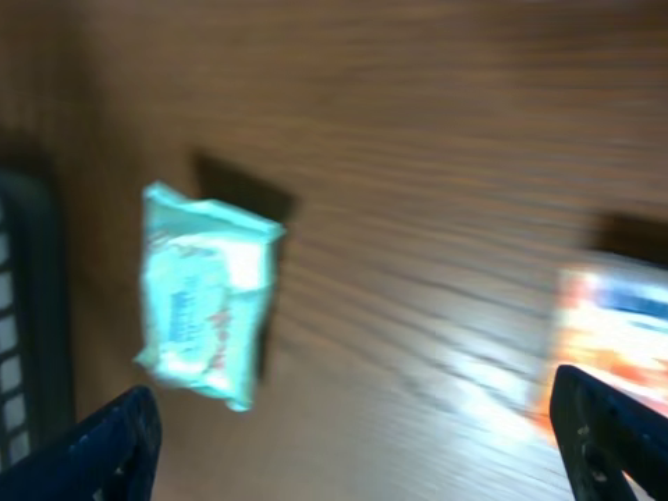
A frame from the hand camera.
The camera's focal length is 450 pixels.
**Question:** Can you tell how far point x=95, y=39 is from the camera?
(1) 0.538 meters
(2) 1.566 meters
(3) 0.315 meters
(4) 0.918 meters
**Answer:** 3

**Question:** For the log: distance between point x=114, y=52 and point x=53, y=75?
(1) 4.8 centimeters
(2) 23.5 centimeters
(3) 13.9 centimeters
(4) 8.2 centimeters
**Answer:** 4

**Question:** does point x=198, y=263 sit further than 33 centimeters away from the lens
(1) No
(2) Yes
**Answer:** 1

